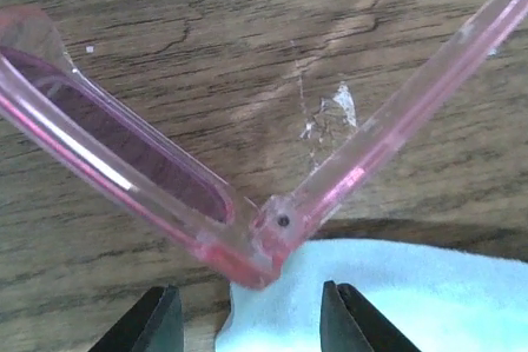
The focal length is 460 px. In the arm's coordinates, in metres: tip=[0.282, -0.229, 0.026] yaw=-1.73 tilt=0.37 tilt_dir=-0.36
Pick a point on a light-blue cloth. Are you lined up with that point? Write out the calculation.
Light-blue cloth: at (526, 334)
Spot straight below the gripper: (246, 279)
Gap right in the image ≈ 0.072 m
Gap up in the image ≈ -0.017 m
Image right, in the arm's axes = (cos(yaw), sin(yaw)) = (cos(-1.73), sin(-1.73)) = (-0.159, -0.987)
Image up, in the arm's axes = (-sin(yaw), cos(yaw)) = (0.987, -0.159)
Move = gap right × image right + gap up × image up = 0.072 × (-0.159, -0.987) + (-0.017) × (0.987, -0.159) = (-0.028, -0.068) m
Target = tip + move = (0.282, -0.229) + (-0.028, -0.068) = (0.254, -0.297) m
Distance to move = √((-0.028)² + (-0.068)²) = 0.074 m
Lined up (within 0.02 m)? 0.074 ≥ 0.02, so no
